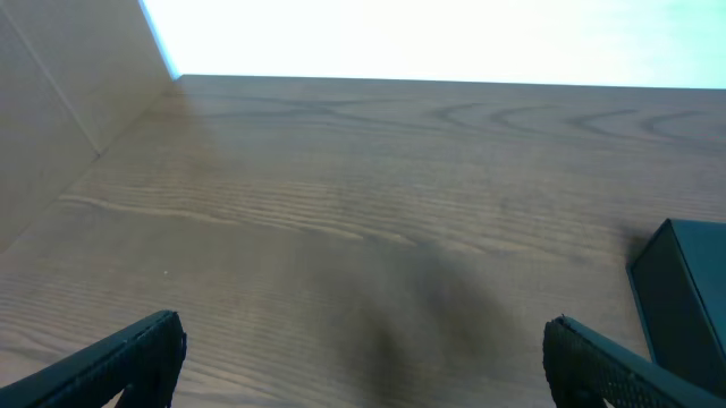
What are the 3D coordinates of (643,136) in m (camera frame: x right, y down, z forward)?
(0.378, -0.092, 0.495)

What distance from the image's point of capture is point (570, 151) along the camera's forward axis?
48.9 centimetres

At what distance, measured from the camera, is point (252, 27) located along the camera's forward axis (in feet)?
2.075

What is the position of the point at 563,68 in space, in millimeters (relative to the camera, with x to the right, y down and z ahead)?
(307, -211, 568)

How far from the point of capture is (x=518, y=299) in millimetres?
361

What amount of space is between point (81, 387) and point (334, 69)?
0.656 m

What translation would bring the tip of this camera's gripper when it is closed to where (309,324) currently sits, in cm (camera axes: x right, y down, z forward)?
(-5.5, 8.5, 26.8)

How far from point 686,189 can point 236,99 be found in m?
0.675

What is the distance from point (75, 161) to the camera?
1.794ft

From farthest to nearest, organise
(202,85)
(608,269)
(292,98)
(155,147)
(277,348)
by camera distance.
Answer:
(202,85), (292,98), (155,147), (608,269), (277,348)

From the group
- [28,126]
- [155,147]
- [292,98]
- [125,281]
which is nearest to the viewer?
[125,281]

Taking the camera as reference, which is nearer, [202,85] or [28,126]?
[28,126]

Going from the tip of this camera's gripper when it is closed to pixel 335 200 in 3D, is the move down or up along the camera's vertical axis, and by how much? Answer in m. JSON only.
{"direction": "up", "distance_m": 0.039}

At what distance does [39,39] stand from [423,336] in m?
0.614

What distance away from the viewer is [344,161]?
0.519 metres

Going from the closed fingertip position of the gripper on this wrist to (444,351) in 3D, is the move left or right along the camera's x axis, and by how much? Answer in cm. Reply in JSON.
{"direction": "right", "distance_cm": 7.2}

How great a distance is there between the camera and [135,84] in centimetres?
64.2

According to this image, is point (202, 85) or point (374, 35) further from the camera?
point (202, 85)

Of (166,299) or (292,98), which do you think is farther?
(292,98)

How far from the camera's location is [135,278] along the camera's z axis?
0.419 m

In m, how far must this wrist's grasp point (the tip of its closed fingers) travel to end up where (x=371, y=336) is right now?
0.271

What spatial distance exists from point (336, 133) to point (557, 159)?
312 mm

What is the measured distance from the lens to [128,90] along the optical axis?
0.630 metres

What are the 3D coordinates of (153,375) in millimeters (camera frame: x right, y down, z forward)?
(-49, 40, 84)

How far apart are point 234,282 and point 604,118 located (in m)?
0.545

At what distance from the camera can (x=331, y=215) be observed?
0.454m

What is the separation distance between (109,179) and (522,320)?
58.1 cm
